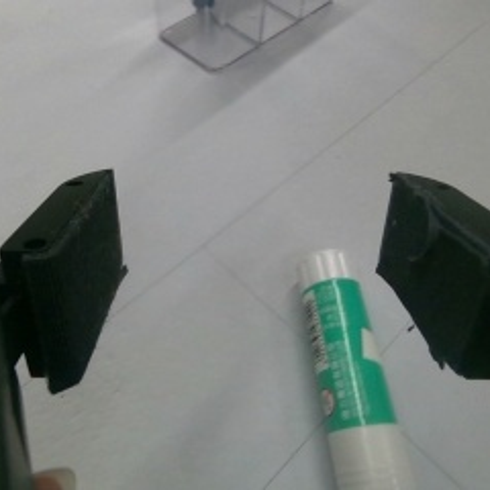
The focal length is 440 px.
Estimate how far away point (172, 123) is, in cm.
26.0
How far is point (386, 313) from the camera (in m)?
0.20
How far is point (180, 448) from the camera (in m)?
0.17
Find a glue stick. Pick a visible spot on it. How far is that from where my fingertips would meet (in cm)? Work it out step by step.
Where the fingertips would meet: at (242, 225), depth ≈ 10.8 cm
Glue stick: at (364, 437), depth ≈ 15.0 cm
Ahead = object depth - fingertip depth = 15.0 - 10.8 = 4.2 cm
Right of the fingertips ≈ 4.4 cm
Down from the fingertips ≈ 7.0 cm
Distance = √(ahead² + right² + down²) = √(4.2² + 4.4² + 7.0²) = 9.3 cm
